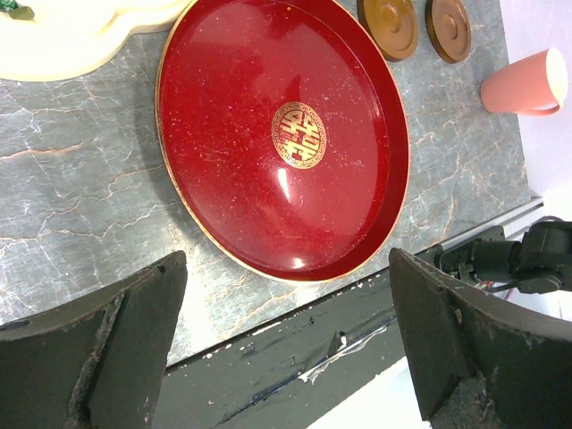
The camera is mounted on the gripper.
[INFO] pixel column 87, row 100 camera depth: 25.9 centimeters.
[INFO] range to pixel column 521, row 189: 67.3 centimeters.
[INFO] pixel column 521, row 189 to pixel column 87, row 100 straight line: 72.9 centimeters.
